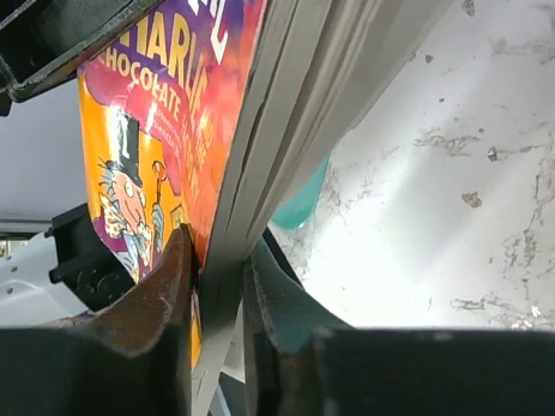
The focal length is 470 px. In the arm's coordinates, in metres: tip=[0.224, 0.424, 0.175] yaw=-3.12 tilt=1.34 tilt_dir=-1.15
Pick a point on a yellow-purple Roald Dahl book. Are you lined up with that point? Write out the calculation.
Yellow-purple Roald Dahl book: at (161, 94)
Where the gripper would land if lowered vertically: (499, 257)
Offset right in the picture ≈ -0.009 m
Offset up in the picture ≈ 0.050 m
Picture right, in the arm's axes = (cos(yaw), sin(yaw)) = (cos(-3.12), sin(-3.12)) = (-1.000, -0.022)
Picture up, in the arm's axes = (-sin(yaw), cos(yaw)) = (0.022, -1.000)
Move = offset right × picture right + offset up × picture up = -0.009 × (-1.000, -0.022) + 0.050 × (0.022, -1.000) = (0.010, -0.050) m
Goal = tip + move = (0.224, 0.424) + (0.010, -0.050) = (0.234, 0.374) m
Length of the move = √(0.010² + (-0.050)²) = 0.051 m
Lined up (within 0.02 m)? 0.051 ≥ 0.02, so no
